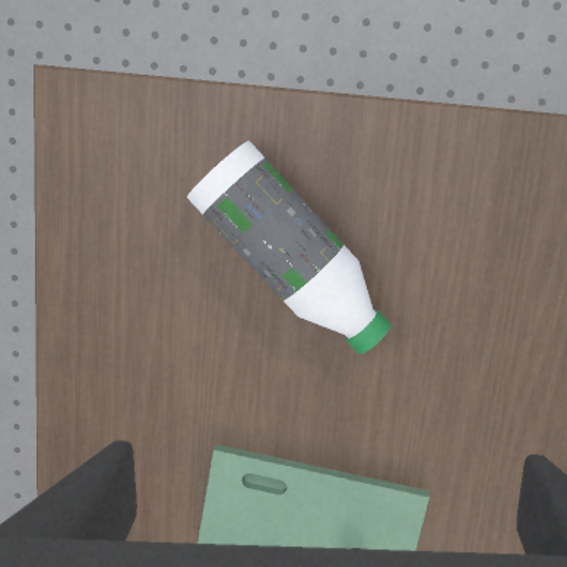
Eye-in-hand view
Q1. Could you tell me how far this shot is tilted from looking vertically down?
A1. 17°

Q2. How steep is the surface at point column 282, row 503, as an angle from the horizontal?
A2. 0°

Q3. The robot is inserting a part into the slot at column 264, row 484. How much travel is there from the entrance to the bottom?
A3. 7 mm

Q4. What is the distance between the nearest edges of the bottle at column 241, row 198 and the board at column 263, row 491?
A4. 108 mm

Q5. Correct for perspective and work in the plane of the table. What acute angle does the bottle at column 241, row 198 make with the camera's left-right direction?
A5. 47°

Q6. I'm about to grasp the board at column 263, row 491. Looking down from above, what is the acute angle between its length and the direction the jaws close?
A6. 9°

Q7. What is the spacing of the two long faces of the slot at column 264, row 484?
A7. 13 mm

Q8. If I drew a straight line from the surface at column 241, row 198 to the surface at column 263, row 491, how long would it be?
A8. 233 mm

